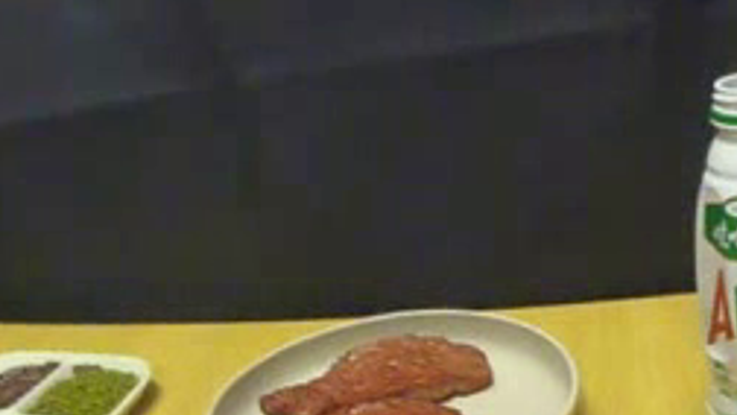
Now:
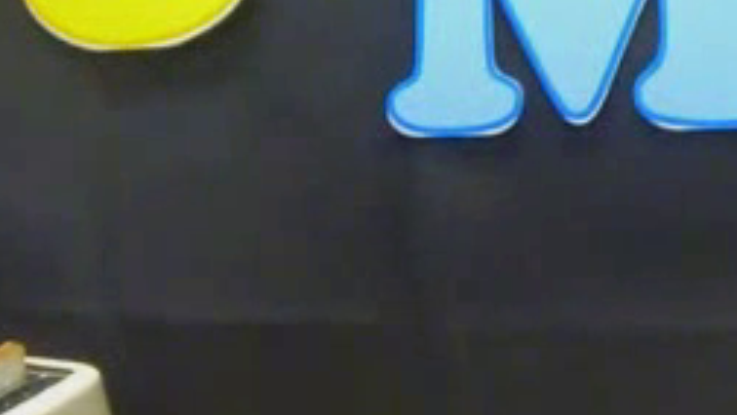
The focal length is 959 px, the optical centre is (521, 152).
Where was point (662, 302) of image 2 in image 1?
[483, 26]
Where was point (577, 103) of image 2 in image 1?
out of view
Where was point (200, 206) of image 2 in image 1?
out of view
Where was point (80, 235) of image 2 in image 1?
out of view
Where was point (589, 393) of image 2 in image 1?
[417, 148]
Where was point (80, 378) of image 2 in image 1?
out of view
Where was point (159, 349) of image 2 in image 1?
out of view
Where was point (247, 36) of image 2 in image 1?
out of view
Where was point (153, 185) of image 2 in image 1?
out of view
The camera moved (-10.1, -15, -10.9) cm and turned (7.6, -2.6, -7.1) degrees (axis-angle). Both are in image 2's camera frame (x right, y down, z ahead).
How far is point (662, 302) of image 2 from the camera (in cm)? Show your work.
Match in image 1: (483, 26)
Lens distortion: too large to triangulate
Depth by eye ≈ 74.6 cm
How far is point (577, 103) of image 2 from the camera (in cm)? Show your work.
Match in image 1: out of view, so can't triangulate
Depth by eye ≈ 74.3 cm
